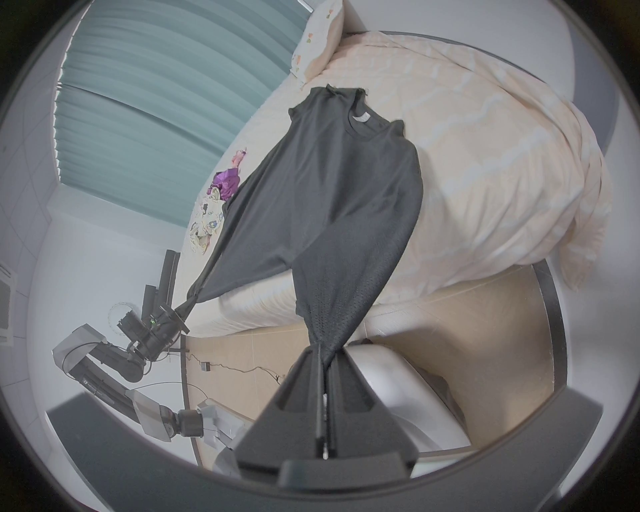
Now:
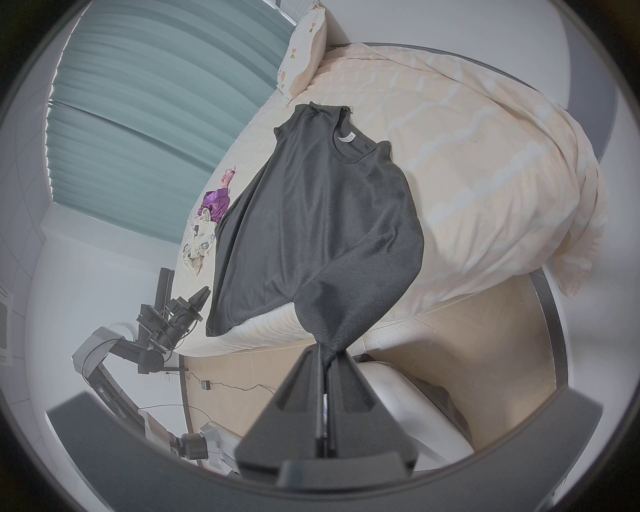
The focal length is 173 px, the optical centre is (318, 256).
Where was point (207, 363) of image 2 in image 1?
[208, 344]
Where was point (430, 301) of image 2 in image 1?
[436, 283]
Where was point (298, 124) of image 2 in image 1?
[313, 105]
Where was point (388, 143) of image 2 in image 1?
[401, 122]
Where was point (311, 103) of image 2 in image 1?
[327, 85]
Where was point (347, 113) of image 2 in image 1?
[362, 95]
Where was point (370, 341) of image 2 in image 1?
[372, 327]
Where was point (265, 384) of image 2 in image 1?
[264, 367]
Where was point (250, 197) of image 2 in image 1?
[261, 174]
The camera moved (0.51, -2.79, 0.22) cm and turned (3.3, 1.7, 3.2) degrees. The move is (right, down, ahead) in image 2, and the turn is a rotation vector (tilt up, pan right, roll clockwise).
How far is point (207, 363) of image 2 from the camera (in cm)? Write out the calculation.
In image 1: (208, 344)
Lens distortion: too large to triangulate
Depth ≈ 144.9 cm
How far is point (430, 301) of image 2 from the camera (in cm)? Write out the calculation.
In image 1: (436, 283)
Lens distortion: too large to triangulate
Depth ≈ 25.6 cm
